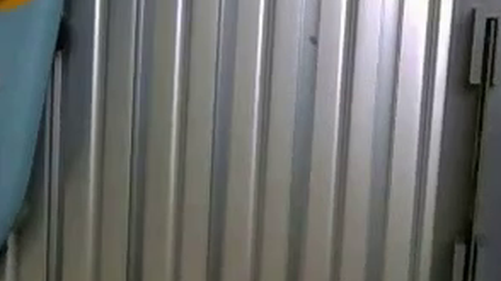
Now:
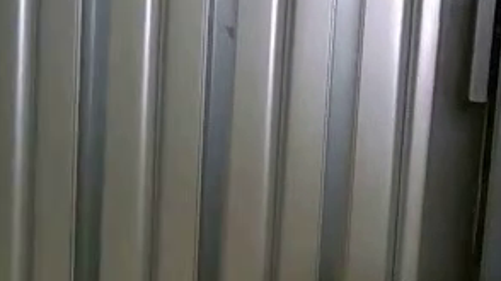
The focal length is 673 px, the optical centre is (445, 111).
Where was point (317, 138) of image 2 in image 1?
[371, 110]
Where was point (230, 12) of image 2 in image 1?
[314, 27]
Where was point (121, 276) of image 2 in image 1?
[242, 200]
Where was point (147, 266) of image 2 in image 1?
[258, 194]
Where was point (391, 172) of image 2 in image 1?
[418, 132]
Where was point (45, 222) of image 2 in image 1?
[192, 165]
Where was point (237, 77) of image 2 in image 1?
[319, 70]
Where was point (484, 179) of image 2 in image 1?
[480, 135]
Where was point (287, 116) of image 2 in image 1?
[351, 95]
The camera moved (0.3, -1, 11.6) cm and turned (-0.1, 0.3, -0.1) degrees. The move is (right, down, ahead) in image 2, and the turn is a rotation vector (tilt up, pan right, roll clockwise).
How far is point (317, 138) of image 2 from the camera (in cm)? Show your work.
Same point in image 1: (371, 110)
Lens distortion: small
Corrected for the turn = (371, 110) rotated by (0.1, -0.3, 0.1) degrees = (367, 109)
Disparity in x = 367 − 317 = 50 px
Pixels from centre = 367 − 445 = -78 px
Depth = (focal length × move right − pixels from centre × move ahead) ÷ disparity = (673 × 0.3 − (-78) × 11.6) ÷ 50 = (201.9 − (-904.8)) ÷ 50 = 1106.7 ÷ 50 = 22.1 cm
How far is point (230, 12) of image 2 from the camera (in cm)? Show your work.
Same point in image 1: (314, 27)
Lens distortion: small
Corrected for the turn = (314, 27) rotated by (0.1, -0.3, 0.1) degrees = (310, 25)
Disparity in x = 310 − 230 = 80 px
Pixels from centre = 310 − 445 = -135 px
Depth = (focal length × move right − pixels from centre × move ahead) ÷ disparity = (673 × 0.3 − (-135) × 11.6) ÷ 80 = (201.9 − (-1566)) ÷ 80 = 1767.9 ÷ 80 = 22.1 cm
